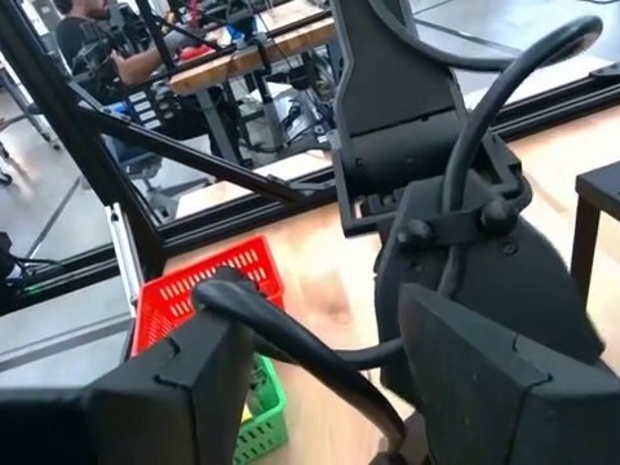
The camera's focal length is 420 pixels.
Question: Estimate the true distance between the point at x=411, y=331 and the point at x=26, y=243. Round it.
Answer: Looks like 133 inches.

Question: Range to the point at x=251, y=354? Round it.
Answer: 4 inches or so.

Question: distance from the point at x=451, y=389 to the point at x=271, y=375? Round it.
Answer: It comes to 10 inches.

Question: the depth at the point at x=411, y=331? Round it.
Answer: About 4 inches.

